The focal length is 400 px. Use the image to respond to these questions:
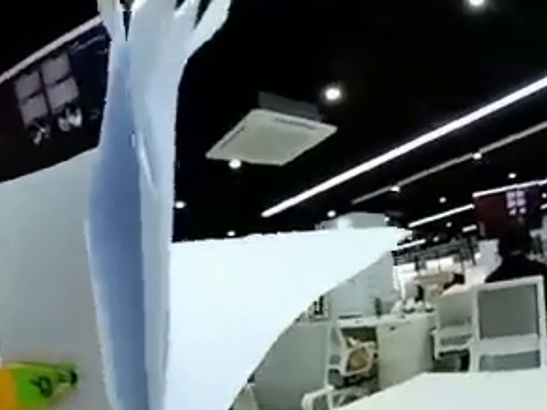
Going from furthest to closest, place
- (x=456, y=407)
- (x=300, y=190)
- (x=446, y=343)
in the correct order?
(x=300, y=190)
(x=446, y=343)
(x=456, y=407)

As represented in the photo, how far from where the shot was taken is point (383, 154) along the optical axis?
188.69 inches

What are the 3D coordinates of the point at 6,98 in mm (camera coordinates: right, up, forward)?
(-595, 274, 741)

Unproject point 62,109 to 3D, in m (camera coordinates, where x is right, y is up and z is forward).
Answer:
(-0.425, 0.214, 0.724)

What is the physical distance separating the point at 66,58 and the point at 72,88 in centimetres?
7.1

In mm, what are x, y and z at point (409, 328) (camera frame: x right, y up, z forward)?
(1316, -1070, 3398)

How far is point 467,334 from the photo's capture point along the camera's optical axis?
3.102 m

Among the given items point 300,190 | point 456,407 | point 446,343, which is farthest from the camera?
point 300,190

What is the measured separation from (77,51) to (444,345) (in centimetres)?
351.5

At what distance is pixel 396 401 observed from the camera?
77.4 cm

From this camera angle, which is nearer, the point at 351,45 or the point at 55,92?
the point at 55,92

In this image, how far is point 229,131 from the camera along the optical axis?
3410 mm

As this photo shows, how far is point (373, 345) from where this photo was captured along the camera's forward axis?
3463mm

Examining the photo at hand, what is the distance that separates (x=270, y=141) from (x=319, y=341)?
2.103 metres

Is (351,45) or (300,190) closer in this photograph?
(351,45)

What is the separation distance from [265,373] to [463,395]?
154.6cm

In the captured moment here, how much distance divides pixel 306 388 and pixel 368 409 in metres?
1.264

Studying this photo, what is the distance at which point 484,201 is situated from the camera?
8.596 ft

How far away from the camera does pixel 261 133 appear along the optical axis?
11.382ft

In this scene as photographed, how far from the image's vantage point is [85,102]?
71.5 cm

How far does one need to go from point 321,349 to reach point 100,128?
167.0 centimetres

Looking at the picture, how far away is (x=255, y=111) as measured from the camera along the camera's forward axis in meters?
3.112
